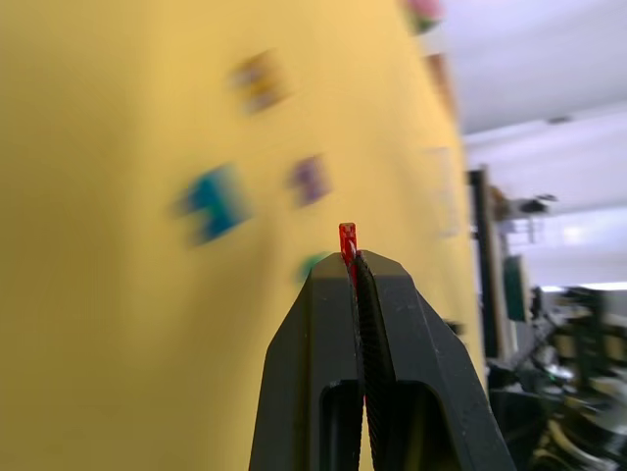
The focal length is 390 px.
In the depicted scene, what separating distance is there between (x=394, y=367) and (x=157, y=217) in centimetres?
8.1

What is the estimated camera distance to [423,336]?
66 mm

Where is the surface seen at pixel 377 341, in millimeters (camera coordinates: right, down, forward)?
(11, 18, 67)

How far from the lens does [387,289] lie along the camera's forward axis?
2.90 inches

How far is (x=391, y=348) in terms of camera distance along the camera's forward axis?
0.063 metres

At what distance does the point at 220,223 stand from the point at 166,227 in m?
0.021

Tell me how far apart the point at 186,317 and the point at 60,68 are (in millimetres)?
72

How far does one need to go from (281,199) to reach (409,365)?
0.374 feet

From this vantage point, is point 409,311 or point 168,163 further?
point 168,163

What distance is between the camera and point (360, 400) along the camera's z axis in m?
0.060

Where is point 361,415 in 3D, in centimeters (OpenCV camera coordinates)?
(0.8, 2.9, 6.2)

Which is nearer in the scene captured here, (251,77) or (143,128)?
(143,128)

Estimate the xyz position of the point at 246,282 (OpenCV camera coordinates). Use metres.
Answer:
(-0.024, 0.016, 0.136)

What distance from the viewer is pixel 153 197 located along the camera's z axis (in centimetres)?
11.1

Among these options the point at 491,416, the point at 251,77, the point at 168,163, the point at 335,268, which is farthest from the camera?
the point at 251,77

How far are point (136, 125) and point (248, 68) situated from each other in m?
0.065

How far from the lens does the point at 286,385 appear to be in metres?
0.061

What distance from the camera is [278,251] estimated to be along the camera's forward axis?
0.156 metres

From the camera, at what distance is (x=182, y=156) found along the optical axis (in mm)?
121

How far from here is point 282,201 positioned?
166mm

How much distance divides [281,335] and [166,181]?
6.9 centimetres

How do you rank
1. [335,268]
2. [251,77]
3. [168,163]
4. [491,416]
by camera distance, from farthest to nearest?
[251,77]
[168,163]
[335,268]
[491,416]

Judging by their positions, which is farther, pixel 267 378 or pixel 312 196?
pixel 312 196
